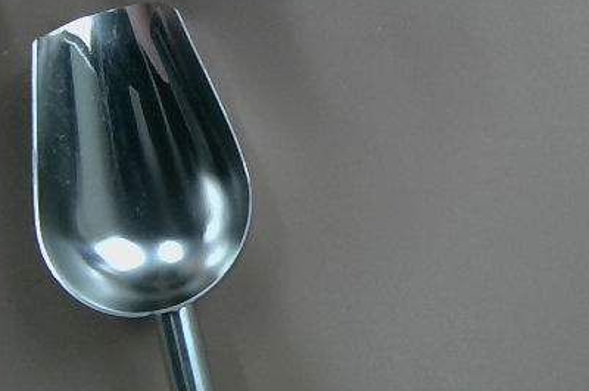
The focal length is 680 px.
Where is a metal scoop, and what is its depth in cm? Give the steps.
Pixel: (140, 169)
Endpoints: (47, 262), (233, 262)
Span in the image = 233 - 47 = 186 px
True span ≈ 8.2 cm
Depth = focal length · true span / span in the image = 680 · 8.2 / 186 = 30.0 cm
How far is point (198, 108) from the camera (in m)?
0.327
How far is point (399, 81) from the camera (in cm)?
34.5
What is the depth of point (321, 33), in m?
0.343
